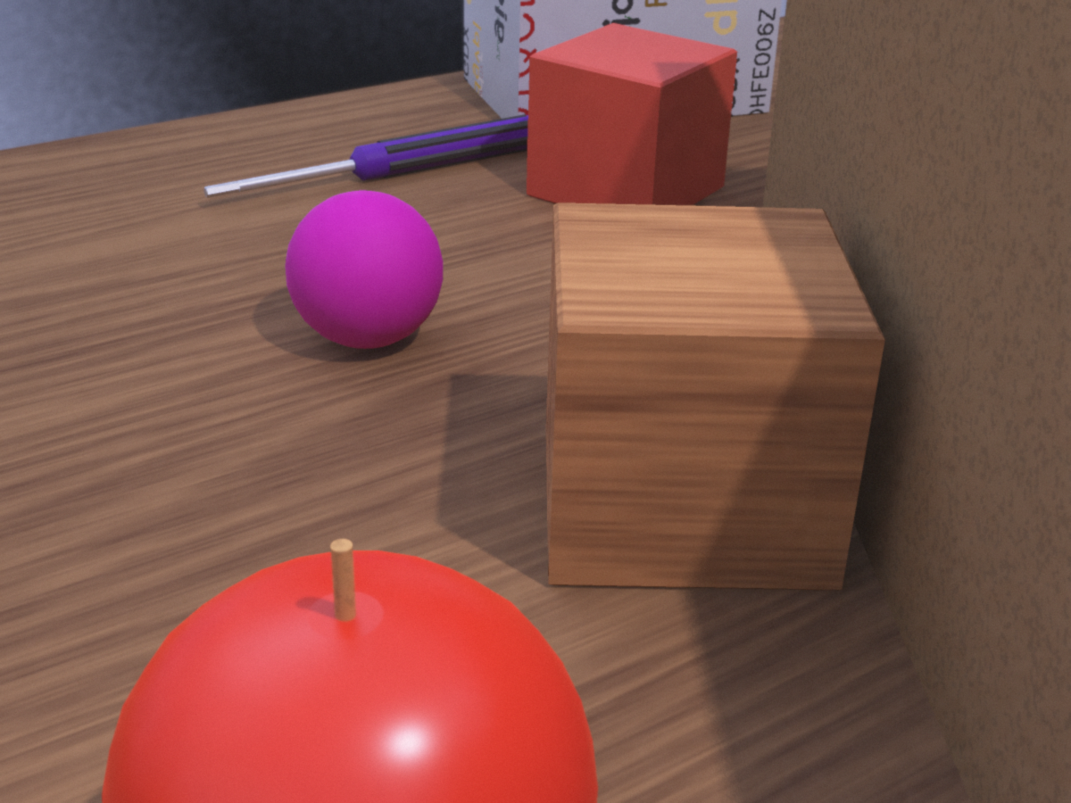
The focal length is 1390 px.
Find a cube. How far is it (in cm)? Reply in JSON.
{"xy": [704, 397], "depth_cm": 24.0}
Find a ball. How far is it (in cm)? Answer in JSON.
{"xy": [364, 269], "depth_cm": 31.6}
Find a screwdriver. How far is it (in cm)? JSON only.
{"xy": [407, 154], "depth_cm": 43.3}
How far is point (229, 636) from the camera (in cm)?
16.3
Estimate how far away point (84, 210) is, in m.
0.409
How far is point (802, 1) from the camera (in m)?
0.322
